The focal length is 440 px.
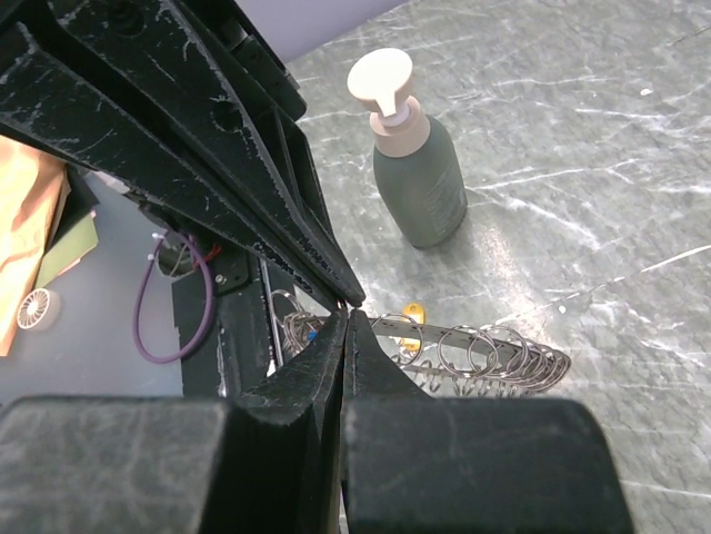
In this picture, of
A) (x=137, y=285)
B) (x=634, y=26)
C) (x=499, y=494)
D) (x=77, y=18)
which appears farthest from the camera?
(x=137, y=285)

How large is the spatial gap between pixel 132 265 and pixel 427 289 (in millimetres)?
423

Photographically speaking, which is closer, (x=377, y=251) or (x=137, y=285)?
(x=377, y=251)

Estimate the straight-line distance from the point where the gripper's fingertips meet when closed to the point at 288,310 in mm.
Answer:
362

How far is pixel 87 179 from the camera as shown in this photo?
735 mm

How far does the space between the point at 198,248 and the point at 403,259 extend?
0.272 meters

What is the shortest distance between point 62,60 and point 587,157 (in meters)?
0.465

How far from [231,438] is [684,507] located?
406 millimetres

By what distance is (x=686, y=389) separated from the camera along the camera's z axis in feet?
1.125

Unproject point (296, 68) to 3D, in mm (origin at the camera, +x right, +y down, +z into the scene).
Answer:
(-105, -303, 673)

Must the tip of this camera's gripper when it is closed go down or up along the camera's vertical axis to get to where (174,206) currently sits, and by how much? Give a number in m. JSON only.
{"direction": "up", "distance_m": 0.036}

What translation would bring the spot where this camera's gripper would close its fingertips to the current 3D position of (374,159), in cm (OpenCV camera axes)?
(1.5, -10.8, 22.3)

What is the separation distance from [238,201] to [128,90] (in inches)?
1.65

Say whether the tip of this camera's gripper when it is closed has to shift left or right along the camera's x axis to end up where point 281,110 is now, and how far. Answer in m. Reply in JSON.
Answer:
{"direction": "left", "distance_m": 0.027}

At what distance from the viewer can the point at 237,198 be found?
0.138 m

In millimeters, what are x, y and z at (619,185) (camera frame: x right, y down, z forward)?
(252, -78, 427)

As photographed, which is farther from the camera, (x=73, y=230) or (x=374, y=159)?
(x=73, y=230)

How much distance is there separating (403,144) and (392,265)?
0.540 feet

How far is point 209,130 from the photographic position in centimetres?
12.4

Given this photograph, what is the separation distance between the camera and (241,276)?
531 millimetres

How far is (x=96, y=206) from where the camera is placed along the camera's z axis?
69.6cm

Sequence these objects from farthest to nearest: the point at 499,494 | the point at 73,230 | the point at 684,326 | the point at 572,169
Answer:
the point at 73,230, the point at 572,169, the point at 684,326, the point at 499,494

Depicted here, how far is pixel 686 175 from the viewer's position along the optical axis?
1.343ft

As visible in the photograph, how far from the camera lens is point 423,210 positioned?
1.324 ft

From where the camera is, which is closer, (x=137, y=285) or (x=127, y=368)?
(x=127, y=368)

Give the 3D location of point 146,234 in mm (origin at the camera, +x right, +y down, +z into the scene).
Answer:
(-315, -44, 629)

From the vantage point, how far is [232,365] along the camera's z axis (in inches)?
19.29
